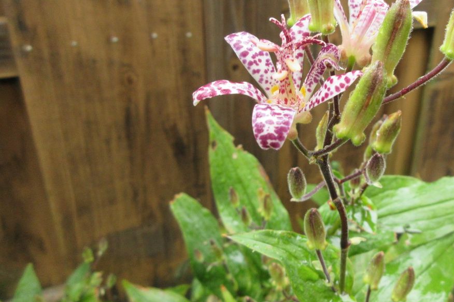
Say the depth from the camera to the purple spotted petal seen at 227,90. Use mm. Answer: Somewhere near 174 mm.
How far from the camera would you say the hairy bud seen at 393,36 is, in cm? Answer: The depth is 17.5 cm.
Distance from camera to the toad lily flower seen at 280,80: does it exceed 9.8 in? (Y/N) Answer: N
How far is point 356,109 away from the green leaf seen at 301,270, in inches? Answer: roughly 2.2 in
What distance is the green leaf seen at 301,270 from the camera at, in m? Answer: Its depth is about 0.192 m.
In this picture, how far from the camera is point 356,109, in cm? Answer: That's 16.9 cm.
